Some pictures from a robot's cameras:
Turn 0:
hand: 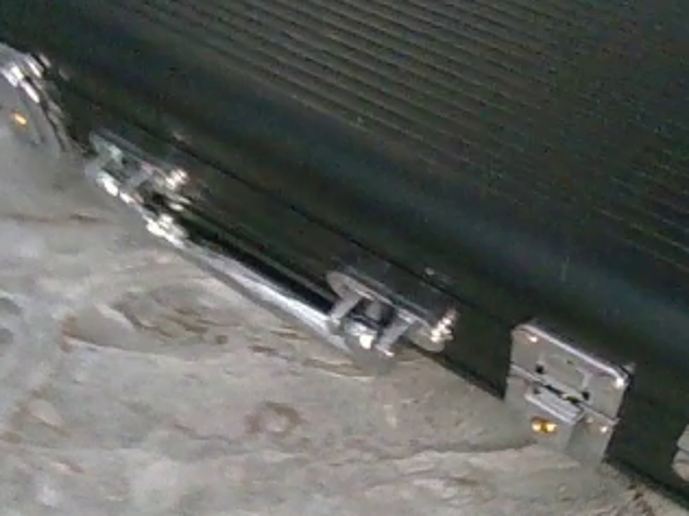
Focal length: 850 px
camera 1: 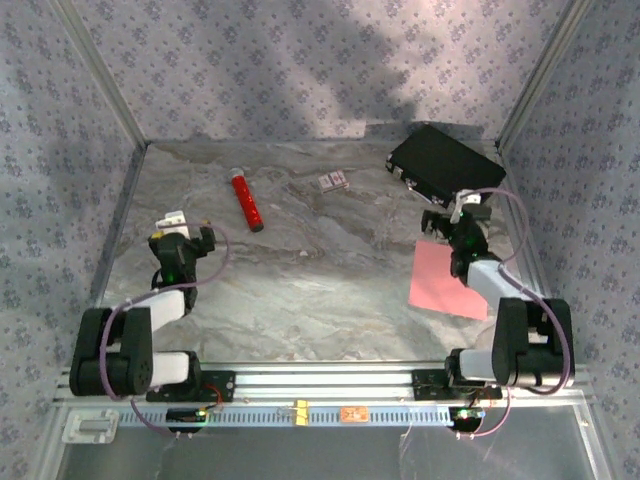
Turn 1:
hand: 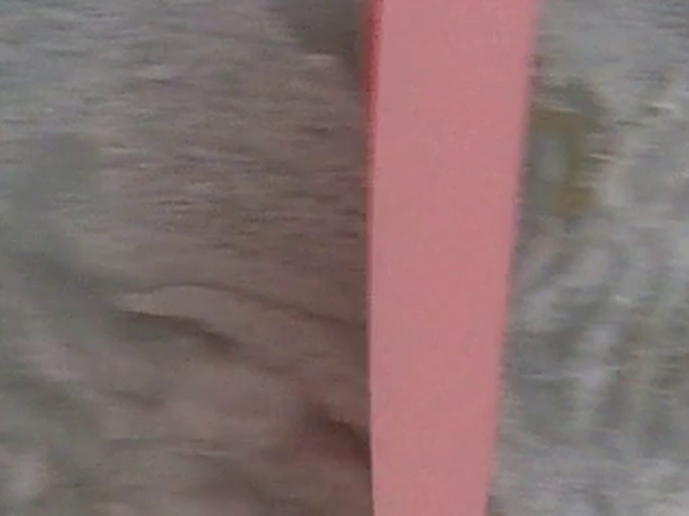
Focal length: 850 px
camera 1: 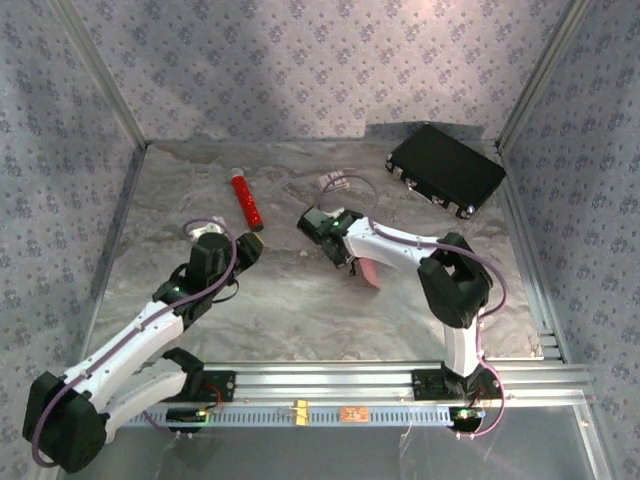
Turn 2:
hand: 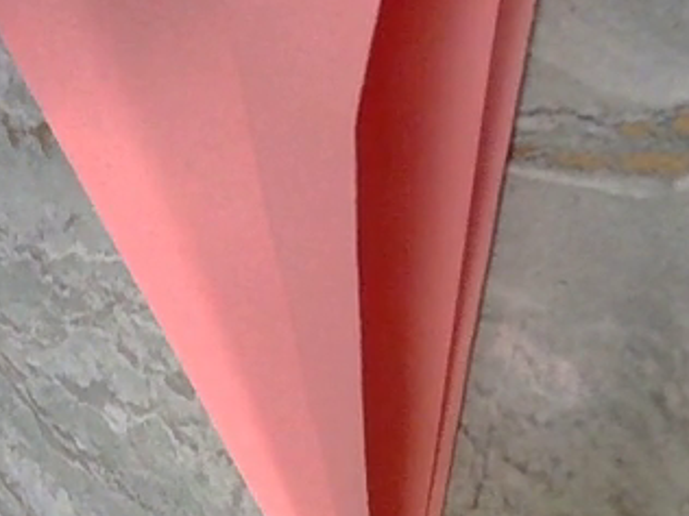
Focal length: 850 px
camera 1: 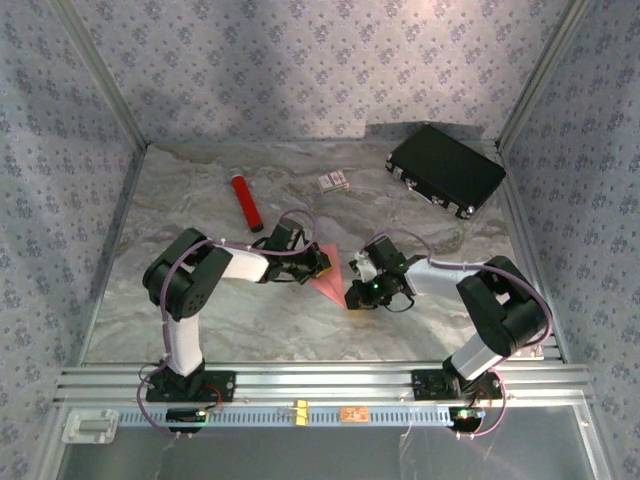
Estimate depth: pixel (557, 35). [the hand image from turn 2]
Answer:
0.067 meters
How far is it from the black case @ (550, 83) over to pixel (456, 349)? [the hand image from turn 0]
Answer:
0.070 meters
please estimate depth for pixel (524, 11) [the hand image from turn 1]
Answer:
0.180 meters
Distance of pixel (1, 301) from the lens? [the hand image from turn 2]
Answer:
0.129 meters
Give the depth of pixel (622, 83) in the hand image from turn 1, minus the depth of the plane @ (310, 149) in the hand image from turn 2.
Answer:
0.104 meters
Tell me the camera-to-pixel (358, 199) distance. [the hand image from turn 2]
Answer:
0.081 meters
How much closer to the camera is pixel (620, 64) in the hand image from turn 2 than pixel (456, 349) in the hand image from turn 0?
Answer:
0.149 meters
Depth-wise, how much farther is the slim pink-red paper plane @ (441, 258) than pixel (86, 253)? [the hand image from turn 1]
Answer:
0.026 meters
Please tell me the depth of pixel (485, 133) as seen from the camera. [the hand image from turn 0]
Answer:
0.204 meters
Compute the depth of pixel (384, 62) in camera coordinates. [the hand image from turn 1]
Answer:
0.166 meters
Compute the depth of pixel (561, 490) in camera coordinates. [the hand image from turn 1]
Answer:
0.180 meters
